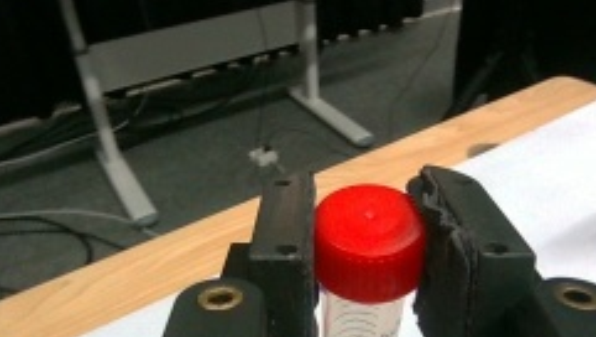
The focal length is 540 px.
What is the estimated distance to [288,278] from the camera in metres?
0.075

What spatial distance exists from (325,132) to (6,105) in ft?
3.738

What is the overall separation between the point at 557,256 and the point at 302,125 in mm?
1510

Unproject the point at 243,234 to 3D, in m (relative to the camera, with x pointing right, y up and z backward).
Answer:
(-0.049, -0.060, -0.492)

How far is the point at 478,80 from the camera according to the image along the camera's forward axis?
1.605 m

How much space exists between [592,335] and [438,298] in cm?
2.6

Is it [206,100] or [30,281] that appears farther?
[206,100]

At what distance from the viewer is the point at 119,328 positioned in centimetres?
38.0

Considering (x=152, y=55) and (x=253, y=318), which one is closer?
(x=253, y=318)

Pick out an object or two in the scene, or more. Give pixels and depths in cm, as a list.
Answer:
- red-capped tube (362, 320): 9.1 cm

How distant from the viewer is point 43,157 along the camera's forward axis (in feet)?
6.044

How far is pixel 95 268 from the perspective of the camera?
0.464 meters

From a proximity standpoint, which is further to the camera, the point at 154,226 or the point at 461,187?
the point at 154,226

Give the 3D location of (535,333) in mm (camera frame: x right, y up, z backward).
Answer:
(31, -21, -67)

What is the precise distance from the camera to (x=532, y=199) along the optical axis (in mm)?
479

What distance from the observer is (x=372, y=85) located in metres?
2.143

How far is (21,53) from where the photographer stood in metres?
1.899

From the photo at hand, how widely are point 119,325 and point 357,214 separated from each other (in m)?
0.340
